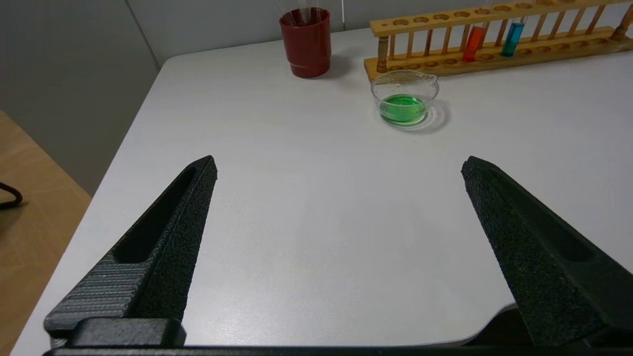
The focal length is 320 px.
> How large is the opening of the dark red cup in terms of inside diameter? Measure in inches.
2.8
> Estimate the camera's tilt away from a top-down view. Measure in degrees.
44
